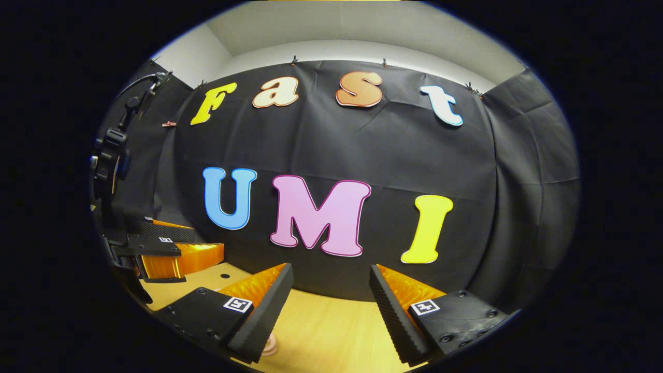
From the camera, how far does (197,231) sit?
2.287 feet

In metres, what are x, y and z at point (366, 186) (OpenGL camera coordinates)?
(0.115, 0.016, -0.548)

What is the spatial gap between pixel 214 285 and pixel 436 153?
47.04 inches

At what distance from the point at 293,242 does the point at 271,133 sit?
496 millimetres

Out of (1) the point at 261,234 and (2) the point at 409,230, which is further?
(1) the point at 261,234

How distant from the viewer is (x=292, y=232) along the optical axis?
582mm

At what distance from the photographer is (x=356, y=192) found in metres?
0.552

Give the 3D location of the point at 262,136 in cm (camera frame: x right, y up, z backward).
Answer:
(-29.1, 25.6, -61.1)

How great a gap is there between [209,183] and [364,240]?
75.2 centimetres

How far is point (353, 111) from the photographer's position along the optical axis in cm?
57.6

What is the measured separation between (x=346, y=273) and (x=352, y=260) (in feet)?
0.248

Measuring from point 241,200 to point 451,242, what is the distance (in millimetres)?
873

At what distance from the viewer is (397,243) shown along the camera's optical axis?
0.531 m

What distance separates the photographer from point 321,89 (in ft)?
1.973

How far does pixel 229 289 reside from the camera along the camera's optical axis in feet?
0.252

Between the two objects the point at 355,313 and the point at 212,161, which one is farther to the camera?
the point at 212,161

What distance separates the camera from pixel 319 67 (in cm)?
61.0

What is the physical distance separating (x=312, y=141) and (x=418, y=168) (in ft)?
1.324

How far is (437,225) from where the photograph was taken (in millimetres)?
510

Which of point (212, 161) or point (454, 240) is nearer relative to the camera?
point (454, 240)

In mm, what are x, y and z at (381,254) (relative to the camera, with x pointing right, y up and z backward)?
(175, -258, -538)
